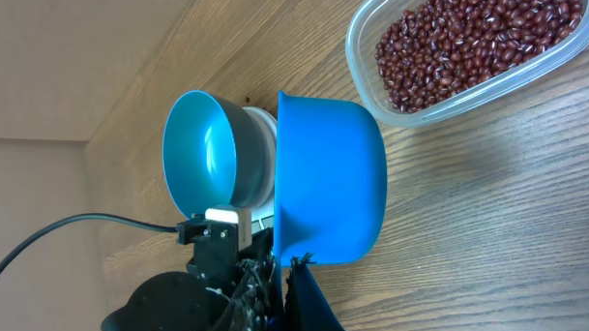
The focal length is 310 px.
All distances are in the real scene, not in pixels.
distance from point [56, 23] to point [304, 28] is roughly 450mm
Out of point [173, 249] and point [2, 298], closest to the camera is point [173, 249].
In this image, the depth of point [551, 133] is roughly 245mm.
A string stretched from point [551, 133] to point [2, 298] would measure 1133mm.
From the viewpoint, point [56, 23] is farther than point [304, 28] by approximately 132mm.
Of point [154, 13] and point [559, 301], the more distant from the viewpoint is point [154, 13].
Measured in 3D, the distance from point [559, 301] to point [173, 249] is 606mm.
